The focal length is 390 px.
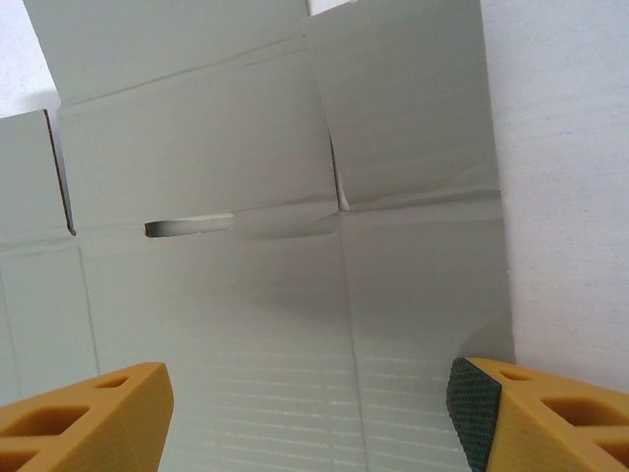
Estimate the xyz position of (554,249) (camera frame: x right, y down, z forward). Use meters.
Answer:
(0.050, 0.003, 0.079)

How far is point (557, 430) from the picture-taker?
0.198ft

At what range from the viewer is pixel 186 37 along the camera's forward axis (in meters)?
0.110

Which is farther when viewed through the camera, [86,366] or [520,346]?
[86,366]

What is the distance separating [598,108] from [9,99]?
19.8 centimetres

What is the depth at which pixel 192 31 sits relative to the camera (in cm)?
10.9

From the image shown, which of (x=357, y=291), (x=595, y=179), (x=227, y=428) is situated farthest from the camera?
(x=227, y=428)

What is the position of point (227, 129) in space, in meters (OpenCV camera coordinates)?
(-0.025, -0.030, 0.109)

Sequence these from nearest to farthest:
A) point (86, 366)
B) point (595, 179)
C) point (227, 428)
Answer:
1. point (595, 179)
2. point (227, 428)
3. point (86, 366)

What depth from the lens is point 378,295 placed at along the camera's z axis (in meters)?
0.095

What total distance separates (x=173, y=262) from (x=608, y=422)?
11.4cm

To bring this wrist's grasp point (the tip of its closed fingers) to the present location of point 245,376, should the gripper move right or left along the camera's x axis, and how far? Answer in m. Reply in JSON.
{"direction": "left", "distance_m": 0.023}

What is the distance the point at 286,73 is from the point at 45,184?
0.109 m

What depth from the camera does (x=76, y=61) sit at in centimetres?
13.1

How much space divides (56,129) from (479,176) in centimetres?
14.7

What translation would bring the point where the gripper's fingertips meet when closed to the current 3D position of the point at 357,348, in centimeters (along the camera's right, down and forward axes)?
(1.0, -0.6, 0.6)

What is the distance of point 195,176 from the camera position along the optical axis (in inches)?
4.55

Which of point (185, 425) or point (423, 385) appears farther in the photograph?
point (185, 425)

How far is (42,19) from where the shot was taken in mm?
137

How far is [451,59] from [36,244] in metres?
0.163

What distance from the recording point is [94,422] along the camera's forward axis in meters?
0.064

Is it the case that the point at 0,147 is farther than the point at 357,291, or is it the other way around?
the point at 0,147

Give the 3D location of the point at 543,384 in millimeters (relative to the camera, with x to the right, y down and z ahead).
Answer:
(45, 30, 75)

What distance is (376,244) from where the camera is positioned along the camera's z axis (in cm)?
9.4

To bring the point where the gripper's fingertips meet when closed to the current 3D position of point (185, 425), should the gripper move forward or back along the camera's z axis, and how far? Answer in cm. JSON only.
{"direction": "forward", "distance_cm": 3.5}

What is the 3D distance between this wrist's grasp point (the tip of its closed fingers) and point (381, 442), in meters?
0.025

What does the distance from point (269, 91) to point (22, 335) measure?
153 millimetres
